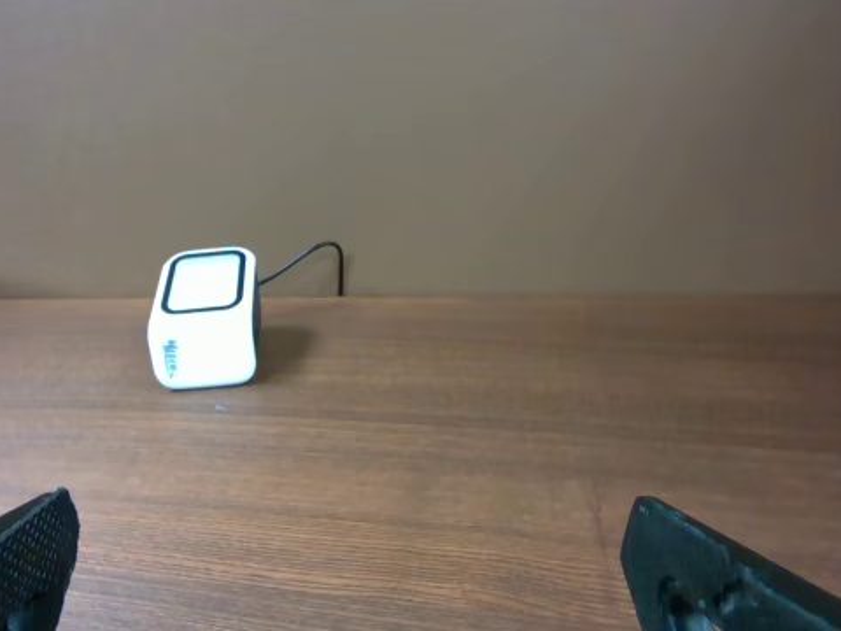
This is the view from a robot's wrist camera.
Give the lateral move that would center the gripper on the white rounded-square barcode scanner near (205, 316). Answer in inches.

4.9 inches left

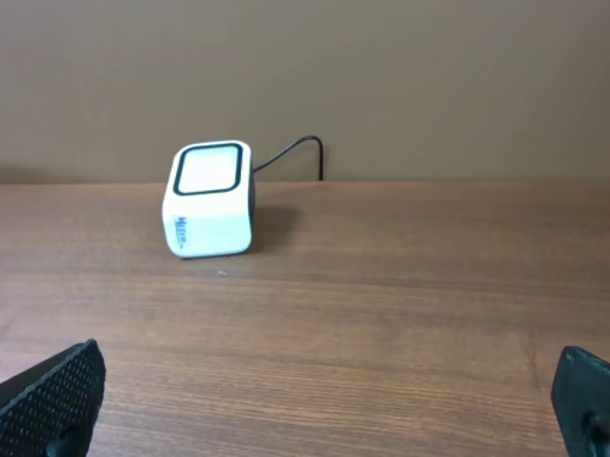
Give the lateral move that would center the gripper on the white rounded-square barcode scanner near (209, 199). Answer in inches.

4.9 inches left

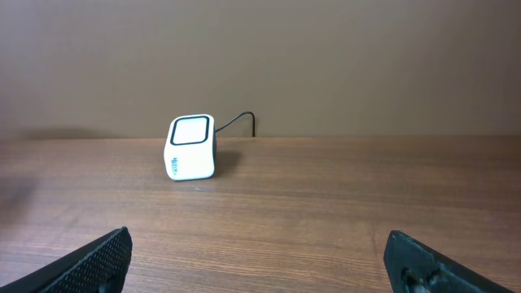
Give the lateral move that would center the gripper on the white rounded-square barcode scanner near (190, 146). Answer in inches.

4.9 inches left

